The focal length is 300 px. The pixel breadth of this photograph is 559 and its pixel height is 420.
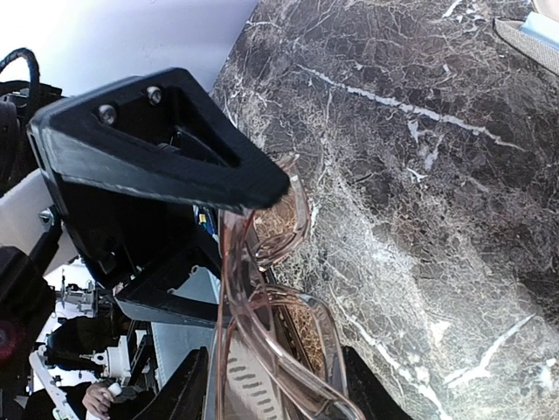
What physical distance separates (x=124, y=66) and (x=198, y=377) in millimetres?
643

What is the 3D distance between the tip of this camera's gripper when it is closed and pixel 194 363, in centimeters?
2.9

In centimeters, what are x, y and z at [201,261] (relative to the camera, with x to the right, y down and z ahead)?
(-4.0, 2.9, 16.5)

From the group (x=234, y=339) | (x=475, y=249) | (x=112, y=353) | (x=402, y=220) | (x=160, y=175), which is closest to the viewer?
(x=160, y=175)

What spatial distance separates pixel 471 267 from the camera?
0.509ft

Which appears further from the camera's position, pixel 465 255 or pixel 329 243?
pixel 329 243

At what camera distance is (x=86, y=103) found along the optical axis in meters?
0.082

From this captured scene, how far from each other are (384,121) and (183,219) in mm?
174

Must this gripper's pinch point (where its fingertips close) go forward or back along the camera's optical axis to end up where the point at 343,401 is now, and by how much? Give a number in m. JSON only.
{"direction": "back", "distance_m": 0.031}

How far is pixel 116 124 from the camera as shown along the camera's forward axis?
0.090 metres

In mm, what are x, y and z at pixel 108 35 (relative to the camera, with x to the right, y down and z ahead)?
(-326, -350, 469)

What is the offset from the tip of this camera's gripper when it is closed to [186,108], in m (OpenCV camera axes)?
(-0.032, -0.090, 0.011)

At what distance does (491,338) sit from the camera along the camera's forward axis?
0.440ft

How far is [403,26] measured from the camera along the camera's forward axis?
0.215 m

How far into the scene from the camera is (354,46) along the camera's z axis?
26.5 cm

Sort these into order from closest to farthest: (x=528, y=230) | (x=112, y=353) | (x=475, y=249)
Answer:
(x=528, y=230) < (x=475, y=249) < (x=112, y=353)

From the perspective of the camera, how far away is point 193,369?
0.246ft

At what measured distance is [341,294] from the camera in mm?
239

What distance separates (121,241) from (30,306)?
0.181 feet

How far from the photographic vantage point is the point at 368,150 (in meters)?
0.239

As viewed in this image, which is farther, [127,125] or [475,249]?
[475,249]

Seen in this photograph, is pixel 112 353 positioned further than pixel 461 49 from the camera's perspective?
Yes

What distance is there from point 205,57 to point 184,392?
64.0 centimetres

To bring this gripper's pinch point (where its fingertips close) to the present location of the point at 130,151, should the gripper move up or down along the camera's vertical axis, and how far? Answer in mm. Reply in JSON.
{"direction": "up", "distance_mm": 68}

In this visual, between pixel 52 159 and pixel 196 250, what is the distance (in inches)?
3.78

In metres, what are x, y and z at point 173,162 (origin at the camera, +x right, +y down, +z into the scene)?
(-0.027, -0.013, 0.078)

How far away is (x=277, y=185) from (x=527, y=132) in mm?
167
